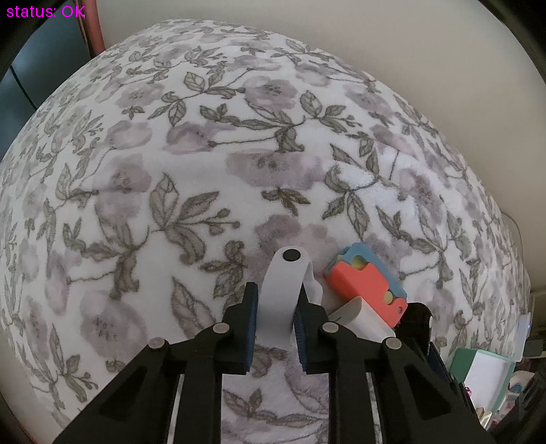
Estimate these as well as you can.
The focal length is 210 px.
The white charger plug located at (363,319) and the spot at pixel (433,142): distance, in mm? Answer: 292 millimeters.
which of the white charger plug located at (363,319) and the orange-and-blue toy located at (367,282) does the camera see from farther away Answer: The orange-and-blue toy.
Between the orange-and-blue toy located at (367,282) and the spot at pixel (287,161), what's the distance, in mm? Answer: 109 millimeters.
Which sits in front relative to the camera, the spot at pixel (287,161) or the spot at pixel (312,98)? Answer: The spot at pixel (287,161).
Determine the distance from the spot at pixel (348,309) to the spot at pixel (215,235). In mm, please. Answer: 106 millimeters.
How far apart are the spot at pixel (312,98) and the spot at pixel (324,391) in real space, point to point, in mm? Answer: 291 millimeters.
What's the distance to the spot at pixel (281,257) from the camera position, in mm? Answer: 115 millimeters.
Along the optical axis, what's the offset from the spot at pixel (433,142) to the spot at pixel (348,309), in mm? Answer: -100 millimeters.
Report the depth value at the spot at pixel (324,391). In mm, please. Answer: 126 millimeters.
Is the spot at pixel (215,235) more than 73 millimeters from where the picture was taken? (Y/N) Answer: Y.
